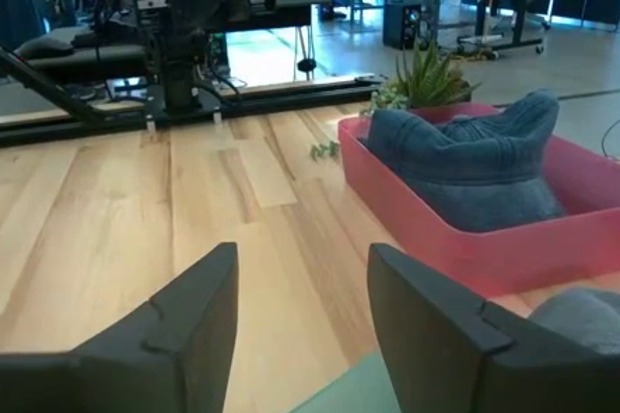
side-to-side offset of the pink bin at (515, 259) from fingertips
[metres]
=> right 0.167
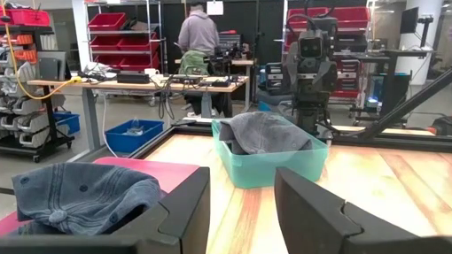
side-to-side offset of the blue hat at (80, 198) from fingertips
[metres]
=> left 0.181
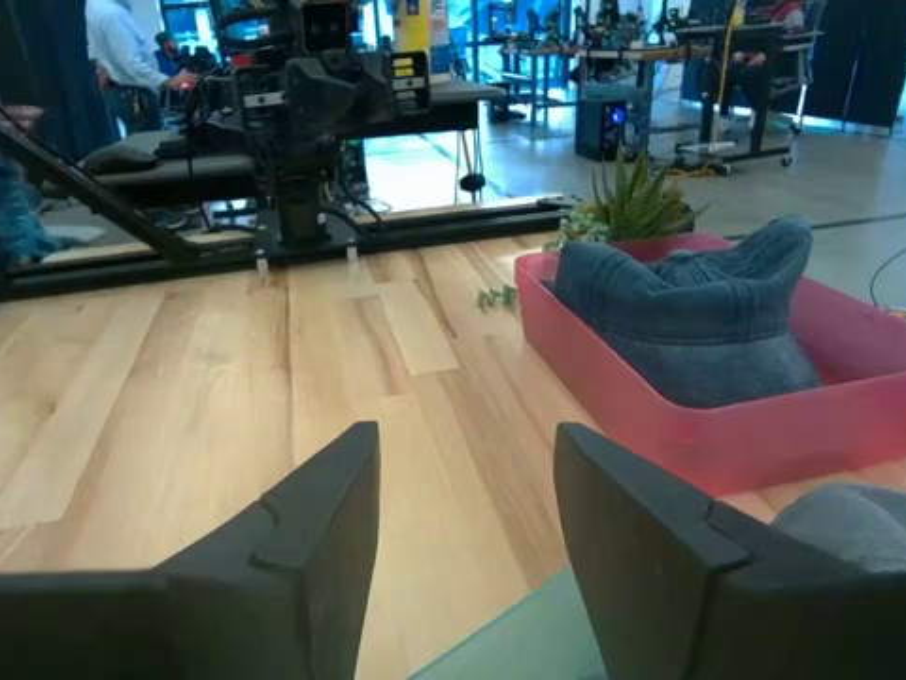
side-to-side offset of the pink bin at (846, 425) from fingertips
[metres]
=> right 0.222
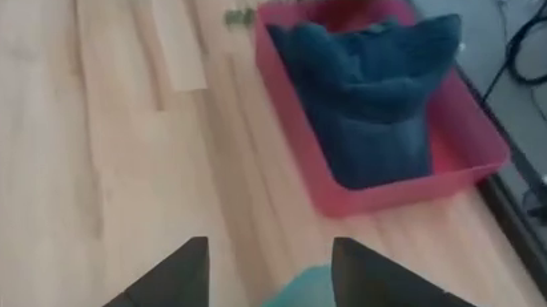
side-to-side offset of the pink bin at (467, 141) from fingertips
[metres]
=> right 0.237
